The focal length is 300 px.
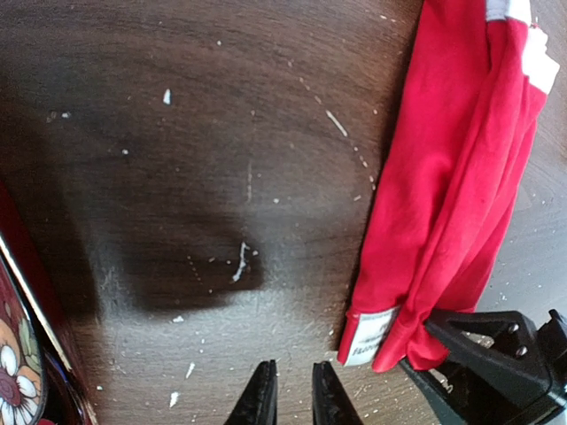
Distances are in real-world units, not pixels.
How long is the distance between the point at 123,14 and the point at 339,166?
0.10 metres

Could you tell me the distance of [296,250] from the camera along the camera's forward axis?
11.6 centimetres

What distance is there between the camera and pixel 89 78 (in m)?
0.07

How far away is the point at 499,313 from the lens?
0.14m

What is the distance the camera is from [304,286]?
0.405 ft

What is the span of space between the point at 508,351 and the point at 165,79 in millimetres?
200

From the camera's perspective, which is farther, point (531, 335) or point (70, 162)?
point (531, 335)

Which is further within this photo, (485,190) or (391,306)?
(391,306)

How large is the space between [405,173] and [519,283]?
214 mm

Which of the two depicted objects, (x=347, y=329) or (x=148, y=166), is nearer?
(x=148, y=166)

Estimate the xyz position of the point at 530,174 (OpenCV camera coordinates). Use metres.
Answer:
(0.179, -0.035, 0.173)

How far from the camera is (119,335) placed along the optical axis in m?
0.10

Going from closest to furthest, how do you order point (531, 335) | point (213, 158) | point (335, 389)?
1. point (335, 389)
2. point (213, 158)
3. point (531, 335)

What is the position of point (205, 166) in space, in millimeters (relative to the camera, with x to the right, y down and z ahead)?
(-28, -18, 94)

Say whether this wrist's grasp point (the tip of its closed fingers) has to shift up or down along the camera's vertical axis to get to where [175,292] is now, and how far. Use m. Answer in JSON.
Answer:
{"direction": "up", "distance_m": 0.026}

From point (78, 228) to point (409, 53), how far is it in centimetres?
14.6

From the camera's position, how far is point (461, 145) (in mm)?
104

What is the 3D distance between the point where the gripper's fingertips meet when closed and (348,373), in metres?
0.08

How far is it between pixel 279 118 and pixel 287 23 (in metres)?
0.04

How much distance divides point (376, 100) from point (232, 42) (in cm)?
6.0

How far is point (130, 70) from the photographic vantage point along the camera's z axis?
0.247 ft

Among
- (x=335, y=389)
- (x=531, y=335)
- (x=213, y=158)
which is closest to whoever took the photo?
(x=335, y=389)

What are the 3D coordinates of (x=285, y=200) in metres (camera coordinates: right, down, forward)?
(-0.002, -0.008, 0.108)

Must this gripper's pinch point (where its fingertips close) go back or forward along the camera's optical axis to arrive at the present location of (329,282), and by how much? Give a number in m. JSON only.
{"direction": "forward", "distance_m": 0.034}

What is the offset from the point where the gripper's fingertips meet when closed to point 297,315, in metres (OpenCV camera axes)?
(0.001, -0.011, 0.034)

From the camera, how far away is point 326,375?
8.0 centimetres

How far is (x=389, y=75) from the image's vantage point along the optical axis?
0.11 m
